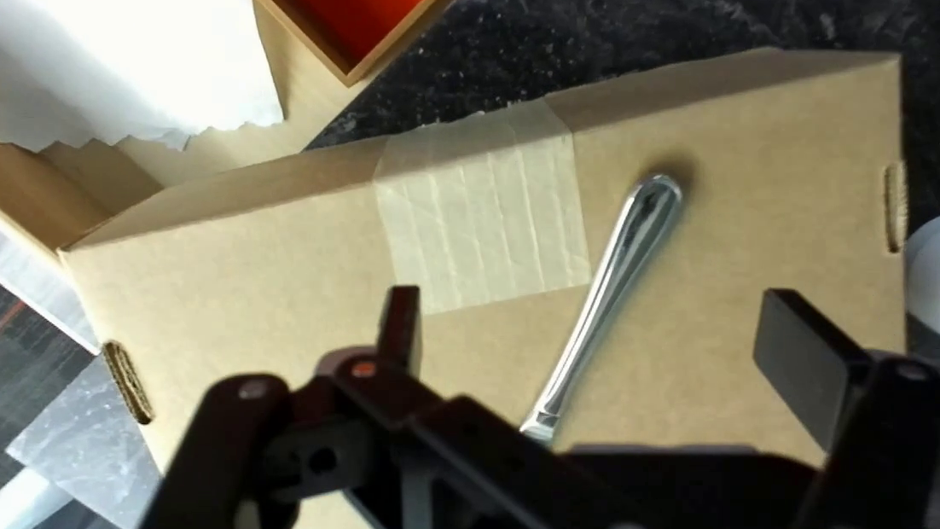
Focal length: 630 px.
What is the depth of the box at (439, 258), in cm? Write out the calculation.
Real size ≈ 32.5 cm
Endpoints: (63, 261), (901, 256)
Size in pixels = sqrt((901 - 63)^2 + (261 - 256)^2) = 838 px
Distance = focal length * real size / size in pixels = 630 * 32.5 / 838 = 24.4 cm
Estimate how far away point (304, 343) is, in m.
0.249
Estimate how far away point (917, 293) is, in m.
0.322
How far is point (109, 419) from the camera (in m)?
0.347
